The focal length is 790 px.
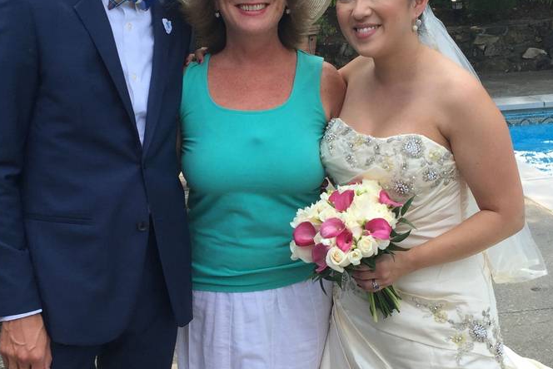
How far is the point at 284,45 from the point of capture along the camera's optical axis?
2.51m

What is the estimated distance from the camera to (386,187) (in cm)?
228

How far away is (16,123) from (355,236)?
89 centimetres

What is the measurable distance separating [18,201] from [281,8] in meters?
0.99

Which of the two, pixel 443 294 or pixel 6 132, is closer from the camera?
pixel 6 132

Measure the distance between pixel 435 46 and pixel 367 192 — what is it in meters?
0.63

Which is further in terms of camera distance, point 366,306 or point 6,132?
point 366,306

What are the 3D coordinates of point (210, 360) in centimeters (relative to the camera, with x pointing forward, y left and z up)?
(237, 20, -53)

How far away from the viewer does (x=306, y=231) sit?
6.94ft

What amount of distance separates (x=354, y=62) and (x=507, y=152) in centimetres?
64

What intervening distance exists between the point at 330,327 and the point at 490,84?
10130 mm

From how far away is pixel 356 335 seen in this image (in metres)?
2.42

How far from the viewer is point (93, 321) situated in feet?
6.63

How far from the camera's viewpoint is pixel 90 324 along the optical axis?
202 cm

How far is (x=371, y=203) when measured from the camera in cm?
211

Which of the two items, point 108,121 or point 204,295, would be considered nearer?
point 108,121

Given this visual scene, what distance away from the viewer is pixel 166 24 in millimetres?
2177

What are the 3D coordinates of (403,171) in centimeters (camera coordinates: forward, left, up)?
(223, -35, 4)

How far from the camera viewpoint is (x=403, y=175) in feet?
7.32

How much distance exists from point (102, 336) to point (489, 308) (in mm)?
1145

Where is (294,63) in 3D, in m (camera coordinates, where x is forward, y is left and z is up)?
(2.46, -0.05, 0.37)
